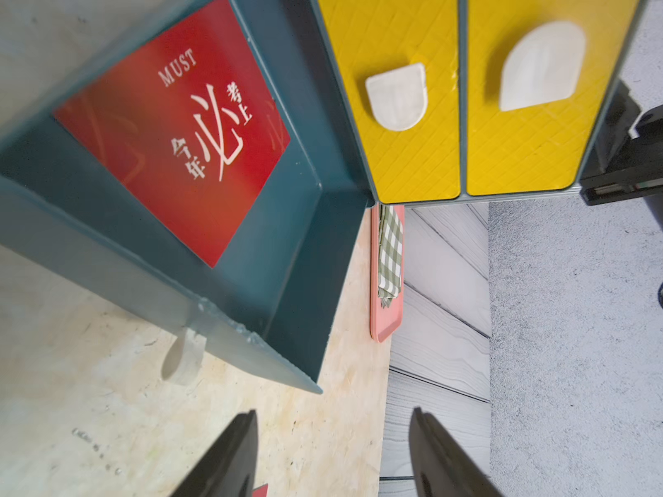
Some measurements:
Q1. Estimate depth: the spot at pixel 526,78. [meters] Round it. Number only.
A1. 0.15

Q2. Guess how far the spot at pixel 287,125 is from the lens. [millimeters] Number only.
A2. 240

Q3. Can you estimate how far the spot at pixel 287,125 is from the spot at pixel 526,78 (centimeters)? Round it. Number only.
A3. 16

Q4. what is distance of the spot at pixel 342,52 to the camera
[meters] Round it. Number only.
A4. 0.17

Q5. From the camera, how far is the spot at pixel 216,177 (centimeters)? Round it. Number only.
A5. 18

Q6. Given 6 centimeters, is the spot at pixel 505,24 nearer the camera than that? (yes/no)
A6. No

